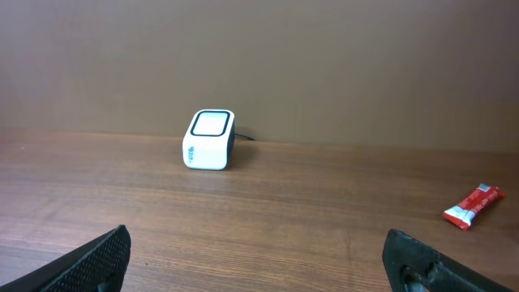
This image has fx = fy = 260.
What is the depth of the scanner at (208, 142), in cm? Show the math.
Real span ≈ 14.1 cm
Opposite edges: (187, 167), (233, 116)
Span in the image = √((233 - 187)² + (167 - 116)²) = 69 px
Distance from the camera = focal length × real span / span in the image = 260 × 14.1 / 69 = 53.1 cm
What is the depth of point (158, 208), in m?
0.41
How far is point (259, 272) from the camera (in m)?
0.30
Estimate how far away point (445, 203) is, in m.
0.41
